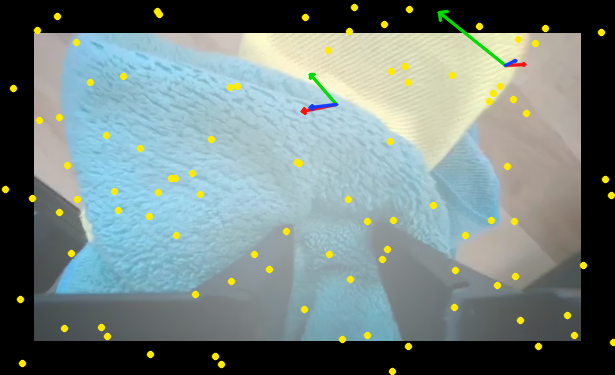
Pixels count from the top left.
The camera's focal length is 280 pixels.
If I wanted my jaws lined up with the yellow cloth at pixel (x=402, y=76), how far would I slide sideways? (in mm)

29 right

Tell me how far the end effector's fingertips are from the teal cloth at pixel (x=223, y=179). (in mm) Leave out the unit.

49

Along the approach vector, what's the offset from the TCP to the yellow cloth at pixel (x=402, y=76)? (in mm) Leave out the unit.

35

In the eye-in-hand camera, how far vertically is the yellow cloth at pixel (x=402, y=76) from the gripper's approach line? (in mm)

59 up

